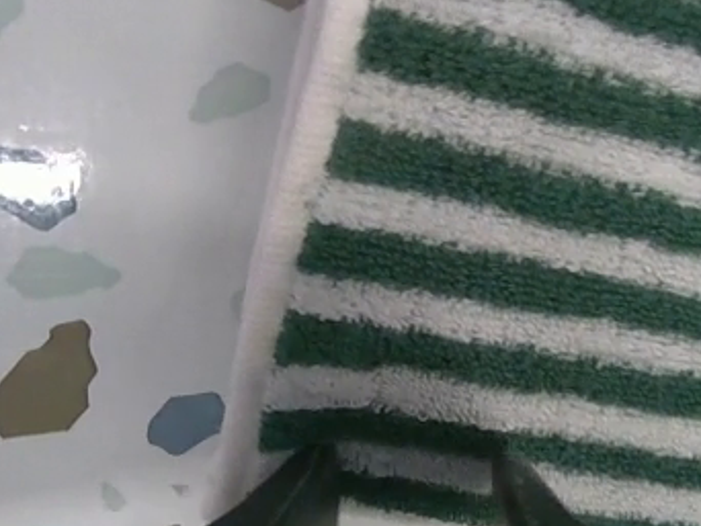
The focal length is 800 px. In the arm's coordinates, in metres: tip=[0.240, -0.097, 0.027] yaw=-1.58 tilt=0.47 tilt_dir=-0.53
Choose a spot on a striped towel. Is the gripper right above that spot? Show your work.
Striped towel: pixel (685, 189)
Going straight down, the gripper lands at: (400, 432)
Error right in the picture: about 0.054 m
Error up in the picture: about 0.046 m
Picture right, in the arm's axes = (cos(yaw), sin(yaw)) = (cos(-1.58), sin(-1.58)) = (-0.009, -1.000)
Picture up, in the arm's axes = (-sin(yaw), cos(yaw)) = (1.000, -0.009)
Move = error right * picture right + error up * picture up = 0.054 * (-0.009, -1.000) + 0.046 * (1.000, -0.009) = (0.046, -0.054) m
New position = tip + move = (0.240, -0.097) + (0.046, -0.054) = (0.286, -0.151) m
Distance to move = sqrt(0.046^2 + (-0.054)^2) = 0.071 m
Lined up (within 0.02 m)? 0.071 >= 0.02, so no
